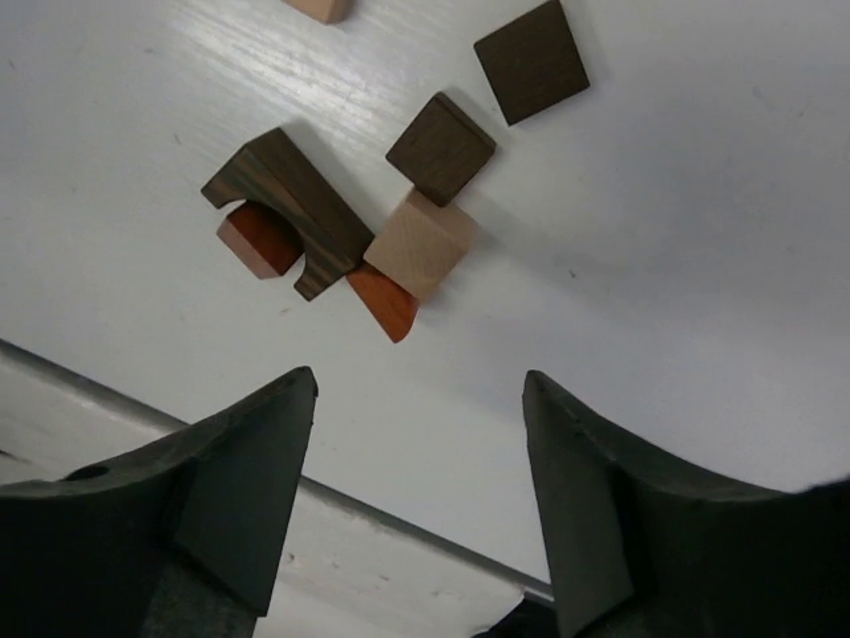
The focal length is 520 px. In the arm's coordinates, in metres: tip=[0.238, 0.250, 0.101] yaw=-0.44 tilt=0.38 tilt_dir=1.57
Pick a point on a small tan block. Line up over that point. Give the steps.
Small tan block: at (426, 238)
Going straight down, the gripper lands at: (450, 283)
Offset right in the picture ≈ -0.009 m
Offset up in the picture ≈ 0.018 m
Picture right, in the arm's axes = (cos(yaw), sin(yaw)) = (cos(-0.44), sin(-0.44)) = (0.905, -0.426)
Picture up, in the arm's axes = (-sin(yaw), cos(yaw)) = (0.426, 0.905)
Move = offset right × picture right + offset up × picture up = -0.009 × (0.905, -0.426) + 0.018 × (0.426, 0.905) = (0.000, 0.020) m
Target = tip + move = (0.238, 0.250) + (0.000, 0.020) = (0.238, 0.270) m
Length of the move = √(0.000² + 0.020²) = 0.02000 m
Lined up before moving (within 0.02 m)? 0.02000 ≥ 0.02, so no
